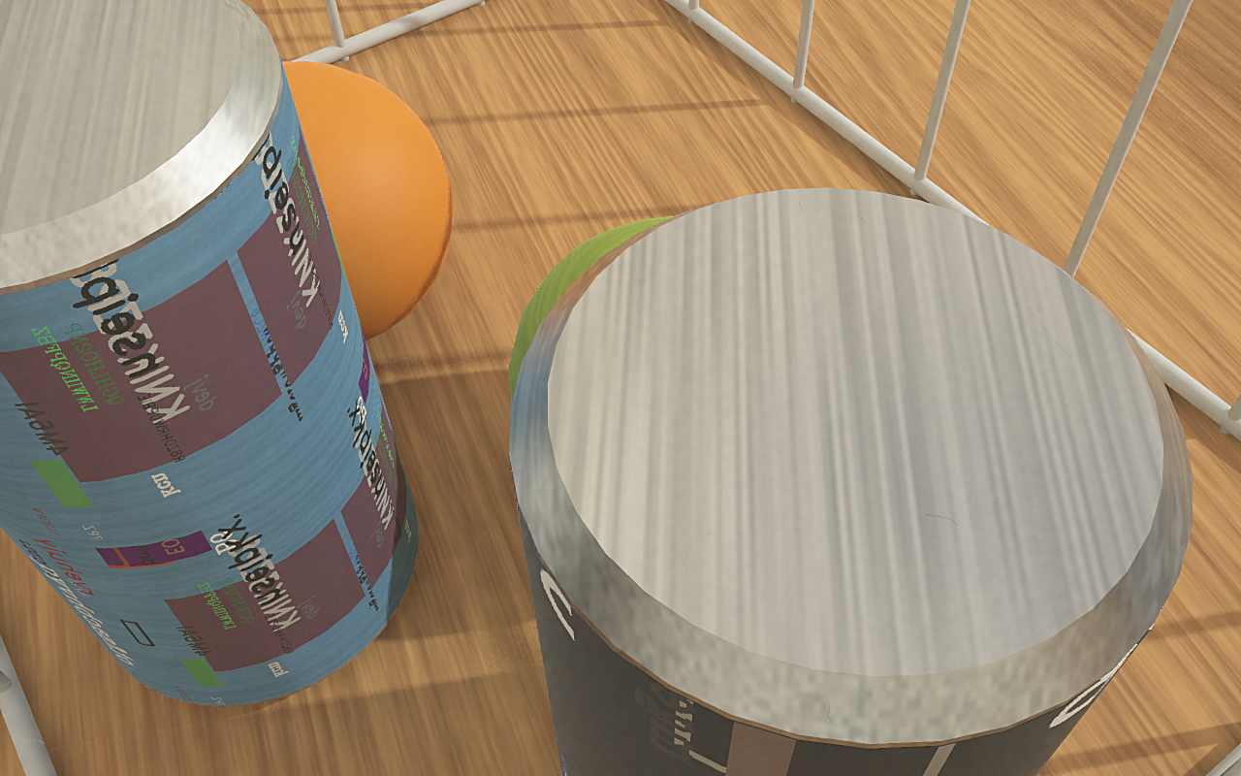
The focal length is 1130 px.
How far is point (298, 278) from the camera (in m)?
0.157
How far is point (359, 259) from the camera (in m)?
0.235
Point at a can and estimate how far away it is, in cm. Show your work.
Pixel: (838, 495)
Edges: (513, 482), (1192, 482)
Size in pixels = 1192 - 513 = 679 px
Physical size ~ 6.3 cm
Depth = focal length * physical size / size in pixels = 1130 * 6.3 / 679 = 10.5 cm
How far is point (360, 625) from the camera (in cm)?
21.4
